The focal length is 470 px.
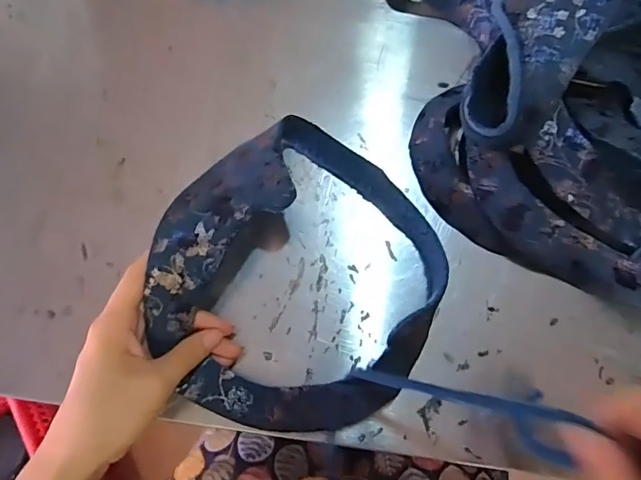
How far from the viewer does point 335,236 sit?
1.213 feet

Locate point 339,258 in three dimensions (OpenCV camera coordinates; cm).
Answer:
(1.5, 1.4, 36.5)

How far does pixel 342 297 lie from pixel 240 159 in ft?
0.419

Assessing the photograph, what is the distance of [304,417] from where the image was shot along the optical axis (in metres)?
0.321

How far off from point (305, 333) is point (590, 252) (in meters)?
0.213

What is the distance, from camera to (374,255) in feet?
1.193

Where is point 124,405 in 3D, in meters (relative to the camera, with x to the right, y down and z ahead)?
(-0.115, 0.096, 0.276)

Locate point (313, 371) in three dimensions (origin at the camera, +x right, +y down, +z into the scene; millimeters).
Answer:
(-5, 95, 343)

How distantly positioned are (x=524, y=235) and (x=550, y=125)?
0.080 metres

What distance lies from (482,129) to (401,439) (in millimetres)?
222

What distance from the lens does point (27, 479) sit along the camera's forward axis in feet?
0.890

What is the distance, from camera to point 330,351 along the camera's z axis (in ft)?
1.138

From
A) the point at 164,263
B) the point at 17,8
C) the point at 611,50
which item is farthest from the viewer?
the point at 17,8

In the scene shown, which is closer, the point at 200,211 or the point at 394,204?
the point at 200,211

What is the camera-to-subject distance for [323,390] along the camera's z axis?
0.317m

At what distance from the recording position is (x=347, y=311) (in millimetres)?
354

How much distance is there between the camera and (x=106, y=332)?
29.5 cm

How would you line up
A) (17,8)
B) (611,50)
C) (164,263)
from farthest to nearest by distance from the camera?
1. (17,8)
2. (611,50)
3. (164,263)

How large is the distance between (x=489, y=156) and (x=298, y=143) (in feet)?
0.481

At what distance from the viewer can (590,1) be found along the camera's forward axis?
0.331m

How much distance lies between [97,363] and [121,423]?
40 millimetres

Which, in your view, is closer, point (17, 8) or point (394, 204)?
point (394, 204)
